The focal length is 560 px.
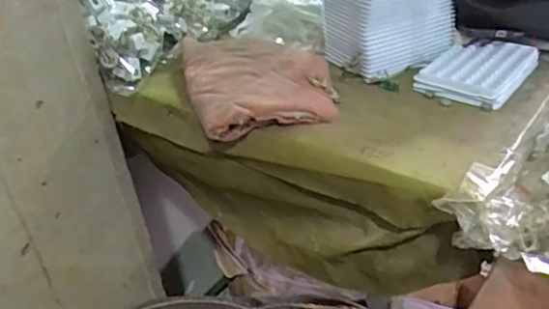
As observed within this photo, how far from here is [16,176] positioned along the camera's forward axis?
594 mm

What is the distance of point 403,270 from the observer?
550 millimetres

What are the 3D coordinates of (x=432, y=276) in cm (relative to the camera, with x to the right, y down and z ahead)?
(15.7, 12.1, 55.7)

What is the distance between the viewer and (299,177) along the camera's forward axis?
545 mm

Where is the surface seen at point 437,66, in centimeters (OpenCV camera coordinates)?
(17.9, -9.7, 61.9)

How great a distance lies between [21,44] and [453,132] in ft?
1.43

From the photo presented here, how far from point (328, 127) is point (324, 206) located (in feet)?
0.26

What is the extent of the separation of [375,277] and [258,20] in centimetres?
36.5

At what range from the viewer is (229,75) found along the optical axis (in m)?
0.61

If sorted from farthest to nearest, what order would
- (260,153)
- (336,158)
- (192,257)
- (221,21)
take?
(192,257)
(221,21)
(260,153)
(336,158)

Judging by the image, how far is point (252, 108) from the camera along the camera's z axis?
1.767 feet

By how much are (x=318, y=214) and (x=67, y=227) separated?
305mm

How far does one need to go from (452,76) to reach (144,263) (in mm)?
489

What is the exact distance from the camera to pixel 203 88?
0.59 m

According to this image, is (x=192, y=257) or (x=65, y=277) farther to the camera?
(x=192, y=257)

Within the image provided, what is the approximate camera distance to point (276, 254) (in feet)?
2.10

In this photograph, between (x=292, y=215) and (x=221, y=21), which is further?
(x=221, y=21)

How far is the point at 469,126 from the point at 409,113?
61 millimetres

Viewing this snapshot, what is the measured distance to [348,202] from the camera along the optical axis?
530 millimetres

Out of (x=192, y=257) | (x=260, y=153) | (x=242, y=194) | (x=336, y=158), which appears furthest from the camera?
(x=192, y=257)

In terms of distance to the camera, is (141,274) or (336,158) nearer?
(336,158)

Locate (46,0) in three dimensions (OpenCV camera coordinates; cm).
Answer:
(-23.3, -15.8, 57.6)

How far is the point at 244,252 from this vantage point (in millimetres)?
1208
